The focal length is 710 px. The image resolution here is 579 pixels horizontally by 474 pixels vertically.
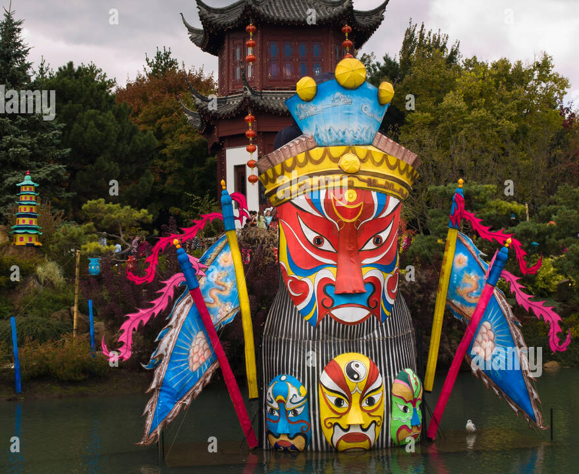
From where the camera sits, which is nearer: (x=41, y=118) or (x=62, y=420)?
(x=62, y=420)

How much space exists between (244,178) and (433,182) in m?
6.30

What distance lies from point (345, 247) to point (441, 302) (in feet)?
4.93

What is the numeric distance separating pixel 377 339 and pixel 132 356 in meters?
7.29

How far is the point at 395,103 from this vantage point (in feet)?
94.0

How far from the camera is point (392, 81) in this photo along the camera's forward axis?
3017 cm

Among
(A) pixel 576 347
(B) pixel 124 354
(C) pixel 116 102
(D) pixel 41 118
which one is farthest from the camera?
(C) pixel 116 102

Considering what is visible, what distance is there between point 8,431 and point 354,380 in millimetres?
5713

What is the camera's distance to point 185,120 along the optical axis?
29.2 metres

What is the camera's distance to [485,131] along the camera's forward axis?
25634mm

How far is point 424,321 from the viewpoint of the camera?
14497mm

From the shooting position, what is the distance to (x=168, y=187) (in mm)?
27248

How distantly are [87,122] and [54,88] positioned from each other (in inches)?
73.4

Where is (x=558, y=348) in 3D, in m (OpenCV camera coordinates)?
(3.47, 1.44, 9.13)

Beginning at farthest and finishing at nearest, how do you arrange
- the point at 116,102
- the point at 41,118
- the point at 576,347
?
the point at 116,102
the point at 41,118
the point at 576,347

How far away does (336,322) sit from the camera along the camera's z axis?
8.13m

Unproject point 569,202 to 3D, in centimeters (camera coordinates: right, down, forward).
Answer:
(720, -89, 1806)

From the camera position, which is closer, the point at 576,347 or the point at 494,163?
the point at 576,347

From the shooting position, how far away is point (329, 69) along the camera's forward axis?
23681 millimetres

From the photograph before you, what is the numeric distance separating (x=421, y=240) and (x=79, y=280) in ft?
25.1

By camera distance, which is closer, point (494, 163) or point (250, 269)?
point (250, 269)

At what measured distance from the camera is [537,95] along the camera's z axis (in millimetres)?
27172

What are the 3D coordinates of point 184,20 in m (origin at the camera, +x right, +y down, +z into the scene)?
(-3.84, -7.88, 25.86)
